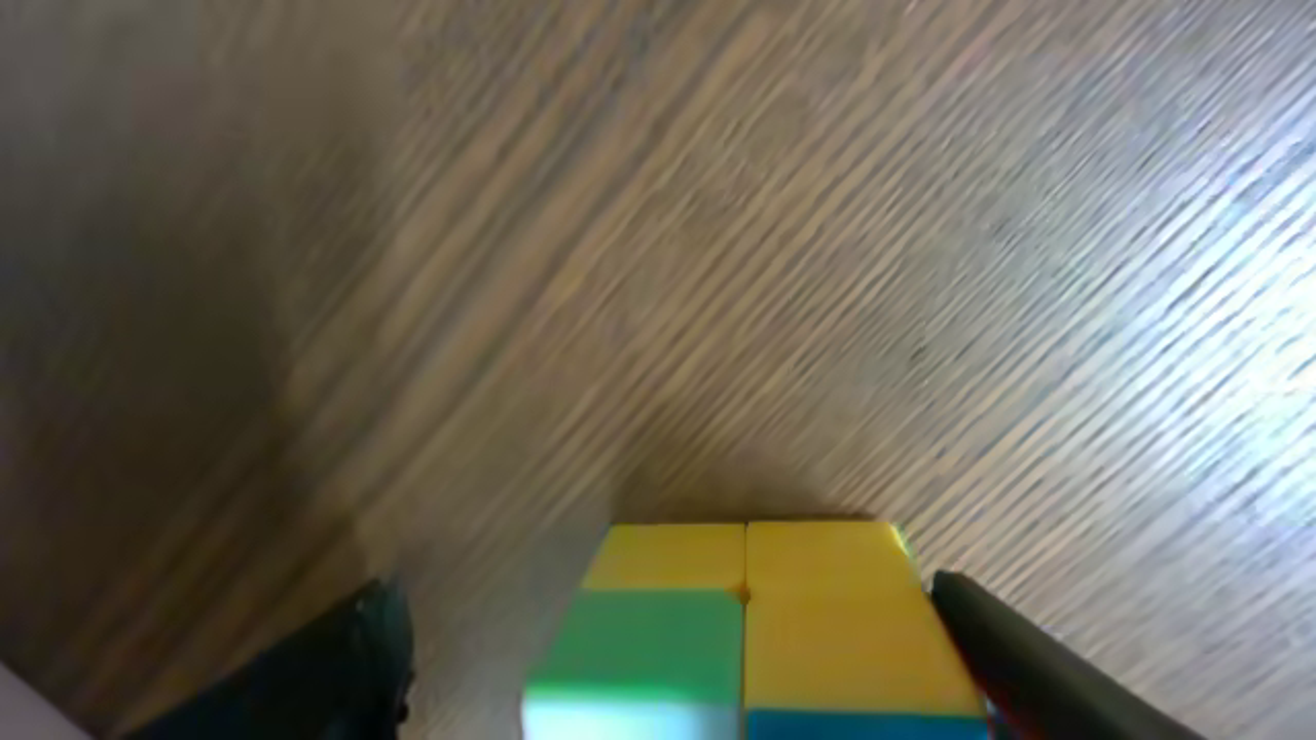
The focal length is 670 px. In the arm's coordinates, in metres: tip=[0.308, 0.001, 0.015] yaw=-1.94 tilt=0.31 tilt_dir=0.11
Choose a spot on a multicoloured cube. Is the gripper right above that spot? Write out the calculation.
Multicoloured cube: at (825, 615)
Spot straight below the gripper: (650, 612)
Offset right in the picture ≈ 0.023 m
Offset up in the picture ≈ 0.006 m
Picture right, in the arm's axes = (cos(yaw), sin(yaw)) = (cos(-1.94), sin(-1.94)) = (-0.361, -0.933)
Picture up, in the arm's axes = (-sin(yaw), cos(yaw)) = (0.933, -0.361)
Move = offset right × picture right + offset up × picture up = 0.023 × (-0.361, -0.933) + 0.006 × (0.933, -0.361) = (-0.003, -0.024) m
New position = tip + move = (0.308, 0.001) + (-0.003, -0.024) = (0.305, -0.023) m
Length of the move = √((-0.003)² + (-0.024)²) = 0.024 m
Lined up (within 0.02 m)? 0.024 ≥ 0.02, so no
